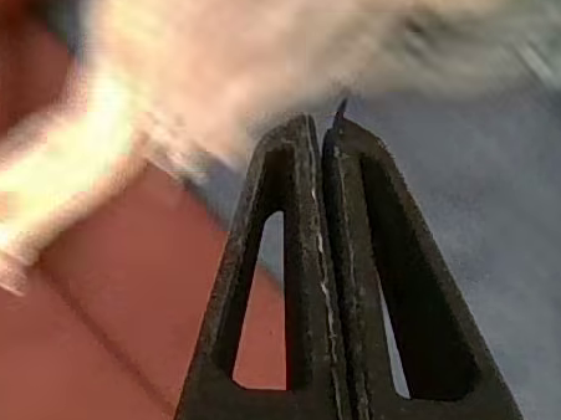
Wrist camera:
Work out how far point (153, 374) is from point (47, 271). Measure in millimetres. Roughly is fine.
33
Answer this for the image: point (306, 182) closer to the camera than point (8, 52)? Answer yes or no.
yes
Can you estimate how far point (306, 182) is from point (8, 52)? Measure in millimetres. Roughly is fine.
93
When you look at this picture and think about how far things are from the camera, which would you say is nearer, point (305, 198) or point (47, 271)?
point (305, 198)
